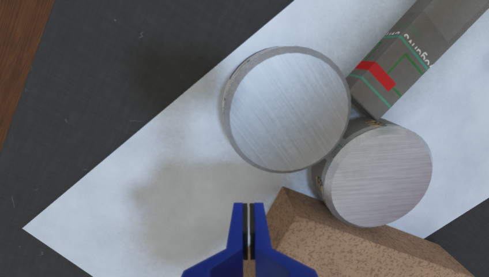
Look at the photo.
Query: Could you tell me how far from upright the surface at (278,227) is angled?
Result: 0 deg
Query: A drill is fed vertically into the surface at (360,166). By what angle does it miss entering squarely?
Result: 0 deg
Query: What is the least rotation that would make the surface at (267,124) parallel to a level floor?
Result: 0 deg
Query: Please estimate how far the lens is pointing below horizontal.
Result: 70 deg
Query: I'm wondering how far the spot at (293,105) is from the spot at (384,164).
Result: 3 in
